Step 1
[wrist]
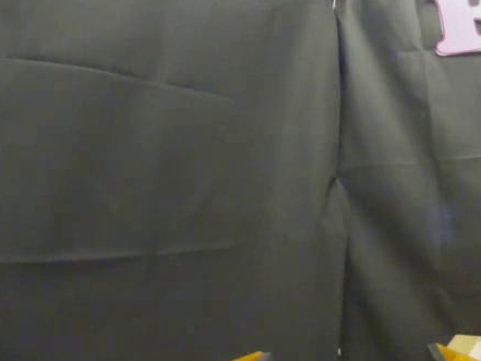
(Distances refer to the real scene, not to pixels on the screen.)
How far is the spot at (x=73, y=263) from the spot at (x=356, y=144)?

87.7 cm

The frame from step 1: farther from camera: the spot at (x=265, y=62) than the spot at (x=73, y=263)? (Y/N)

Y

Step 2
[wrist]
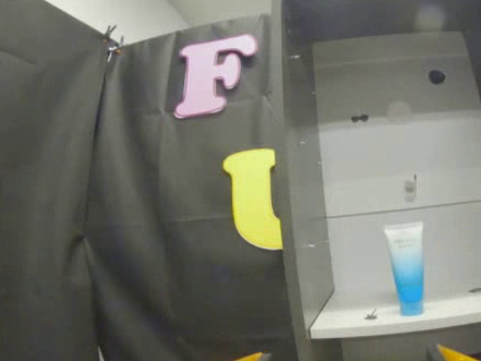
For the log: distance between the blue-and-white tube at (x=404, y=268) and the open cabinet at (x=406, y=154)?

35.9 cm

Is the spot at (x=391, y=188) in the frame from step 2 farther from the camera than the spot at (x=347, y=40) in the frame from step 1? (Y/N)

N

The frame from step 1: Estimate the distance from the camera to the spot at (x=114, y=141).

65.8 cm

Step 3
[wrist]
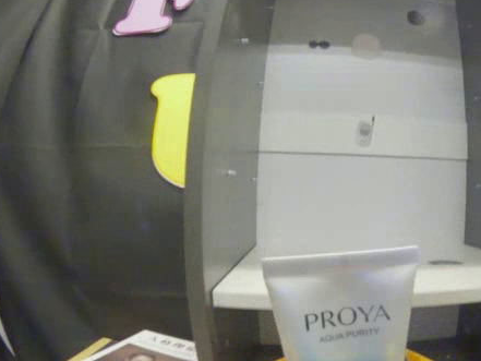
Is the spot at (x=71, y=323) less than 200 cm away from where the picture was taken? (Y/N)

Y

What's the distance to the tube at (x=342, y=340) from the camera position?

10.0 cm

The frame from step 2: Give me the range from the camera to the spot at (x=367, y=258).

66.3 cm

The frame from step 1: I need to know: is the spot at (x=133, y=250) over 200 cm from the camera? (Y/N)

N

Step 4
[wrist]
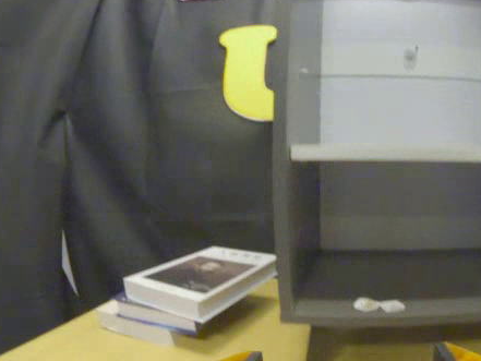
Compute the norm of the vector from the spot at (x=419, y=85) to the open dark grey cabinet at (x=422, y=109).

5.8 cm

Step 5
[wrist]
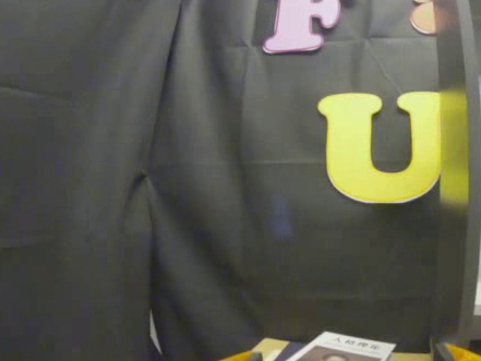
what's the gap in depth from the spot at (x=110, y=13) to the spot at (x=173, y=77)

17.5 cm

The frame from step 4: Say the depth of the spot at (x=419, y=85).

60.6 cm

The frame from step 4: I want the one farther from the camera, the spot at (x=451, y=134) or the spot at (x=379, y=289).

the spot at (x=451, y=134)

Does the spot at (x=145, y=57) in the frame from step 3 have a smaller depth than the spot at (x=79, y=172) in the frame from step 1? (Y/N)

N

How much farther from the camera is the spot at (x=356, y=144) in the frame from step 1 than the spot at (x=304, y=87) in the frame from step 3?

45.5 cm

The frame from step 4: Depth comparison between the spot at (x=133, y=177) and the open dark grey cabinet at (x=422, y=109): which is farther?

the spot at (x=133, y=177)

